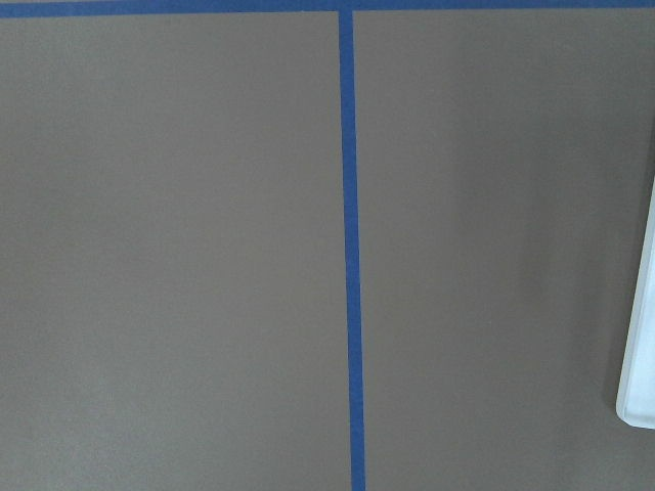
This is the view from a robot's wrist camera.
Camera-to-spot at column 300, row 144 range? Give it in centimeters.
~33.2cm
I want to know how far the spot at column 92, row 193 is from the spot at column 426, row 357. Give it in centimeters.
~26.1cm
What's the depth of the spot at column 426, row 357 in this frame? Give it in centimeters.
~34.1cm
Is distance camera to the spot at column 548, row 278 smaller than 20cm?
No
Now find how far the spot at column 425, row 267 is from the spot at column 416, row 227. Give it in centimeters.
~2.9cm
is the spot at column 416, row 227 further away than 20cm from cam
Yes
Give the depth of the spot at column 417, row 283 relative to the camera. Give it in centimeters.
~33.9cm
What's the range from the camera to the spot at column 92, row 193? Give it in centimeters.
~33.0cm
